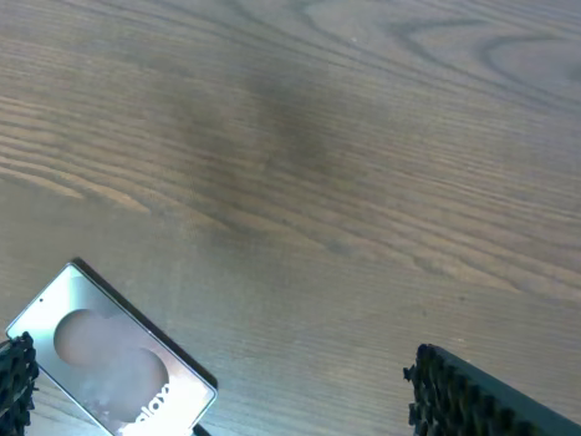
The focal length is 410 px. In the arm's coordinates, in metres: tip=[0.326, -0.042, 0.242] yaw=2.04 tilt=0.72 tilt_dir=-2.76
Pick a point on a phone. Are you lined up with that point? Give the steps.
Phone: pixel (144, 393)
Where the gripper would land if lowered straight down: (206, 343)
Gap right in the image: about -0.047 m
Gap up in the image: about -0.038 m
Image right, in the arm's axes = (cos(yaw), sin(yaw)) = (cos(2.04), sin(2.04)) = (-0.452, 0.892)
Image up, in the arm's axes = (-sin(yaw), cos(yaw)) = (-0.892, -0.452)
Move = gap right * image right + gap up * image up = -0.047 * (-0.452, 0.892) + (-0.038) * (-0.892, -0.452) = (0.055, -0.025) m
New position = tip + move = (0.326, -0.042) + (0.055, -0.025) = (0.381, -0.067) m
Length of the move = sqrt(0.055^2 + (-0.025)^2) = 0.060 m
Lined up (within 0.02 m)? 0.060 >= 0.02, so no
